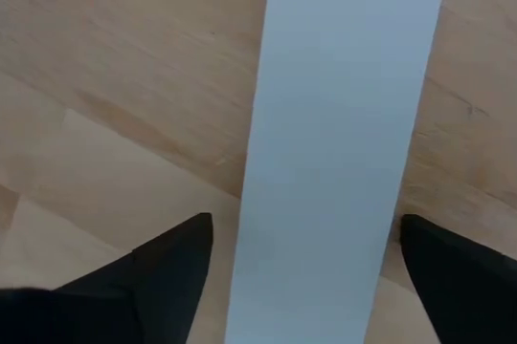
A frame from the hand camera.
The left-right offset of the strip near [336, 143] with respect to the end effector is 8 mm right.
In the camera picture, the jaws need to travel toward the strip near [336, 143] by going up.
